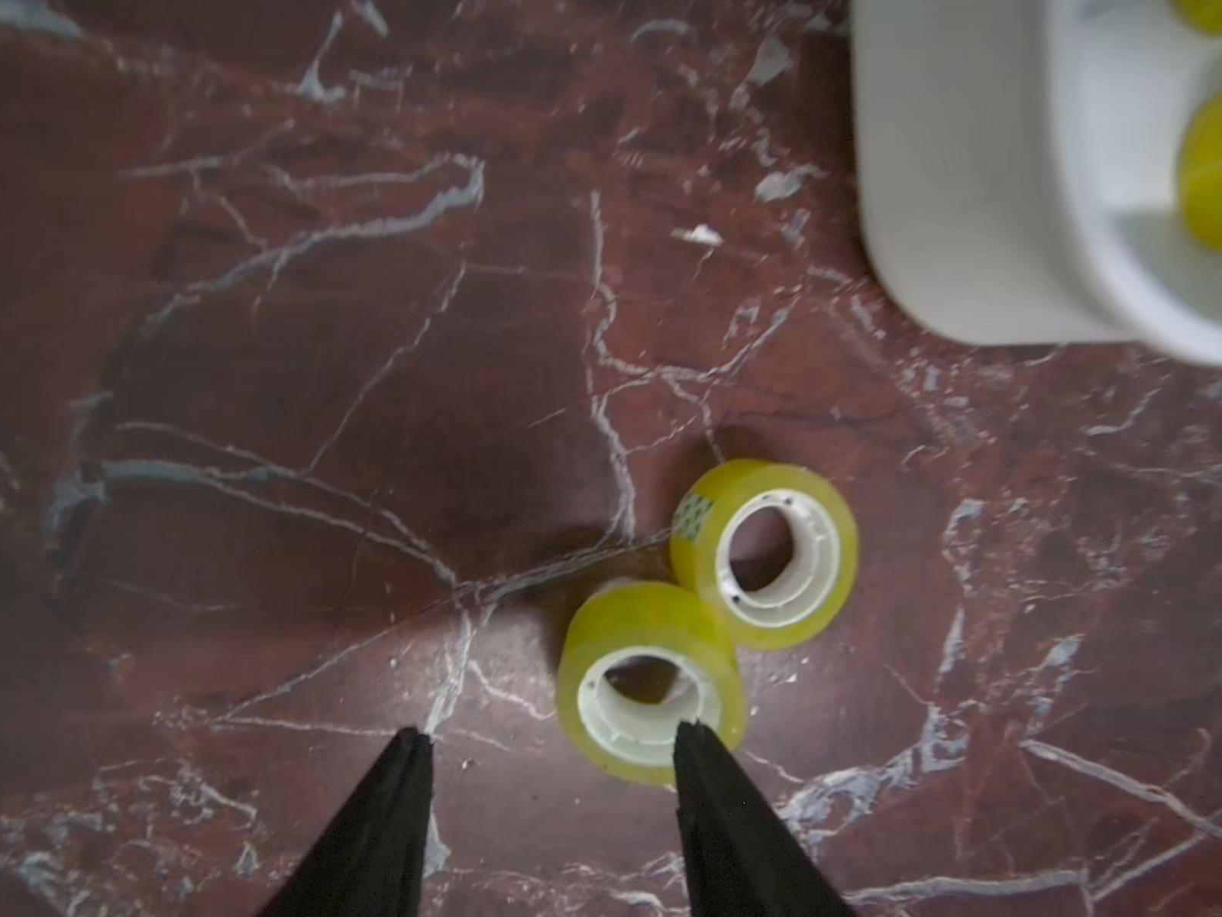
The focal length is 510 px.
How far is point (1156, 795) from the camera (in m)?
0.19
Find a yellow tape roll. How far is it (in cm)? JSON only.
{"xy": [774, 616], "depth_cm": 14.3}
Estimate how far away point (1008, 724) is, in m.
0.18
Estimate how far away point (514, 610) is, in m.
0.15
